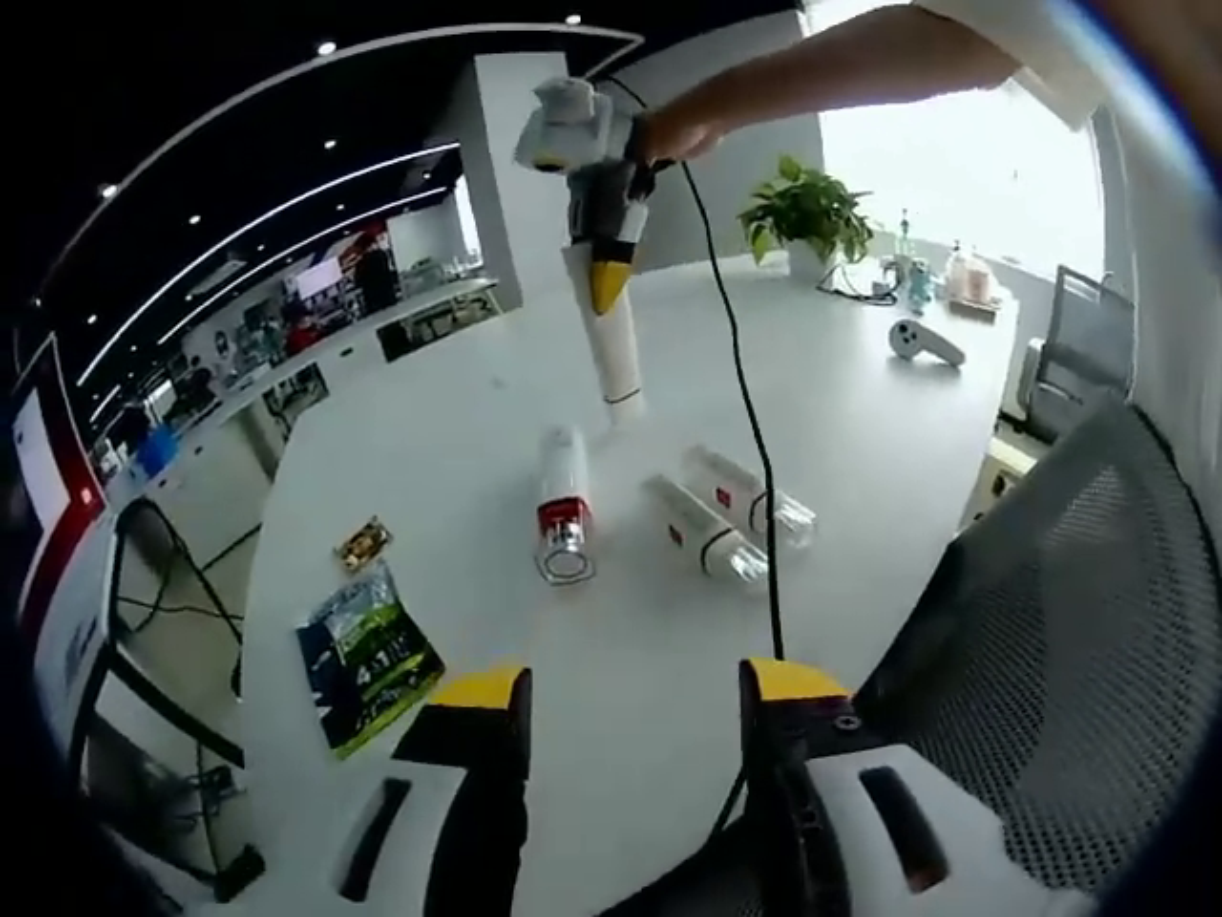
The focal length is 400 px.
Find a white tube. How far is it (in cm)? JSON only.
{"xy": [613, 335], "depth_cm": 34.0}
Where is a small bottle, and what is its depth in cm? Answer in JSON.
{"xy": [715, 545], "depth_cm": 24.9}
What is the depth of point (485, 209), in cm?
221.8
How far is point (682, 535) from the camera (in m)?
0.268
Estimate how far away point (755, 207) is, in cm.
88.3
